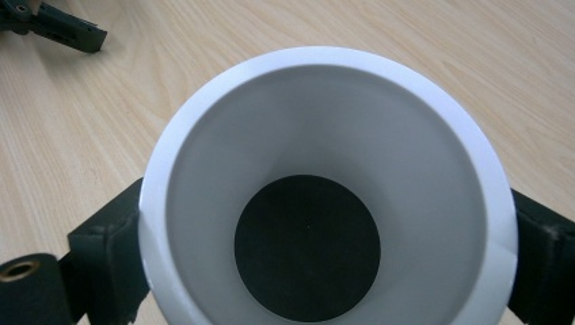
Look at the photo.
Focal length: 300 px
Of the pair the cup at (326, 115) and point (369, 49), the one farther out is point (369, 49).
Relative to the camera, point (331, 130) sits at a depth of 0.106 m.
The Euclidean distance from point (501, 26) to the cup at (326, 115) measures 0.232 m.
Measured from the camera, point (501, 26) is 0.237 m away.
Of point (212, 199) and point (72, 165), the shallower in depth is point (212, 199).
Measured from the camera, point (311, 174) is 0.151 m away.
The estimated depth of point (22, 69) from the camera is 0.229 m.
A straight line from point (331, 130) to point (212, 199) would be 0.048 m long.
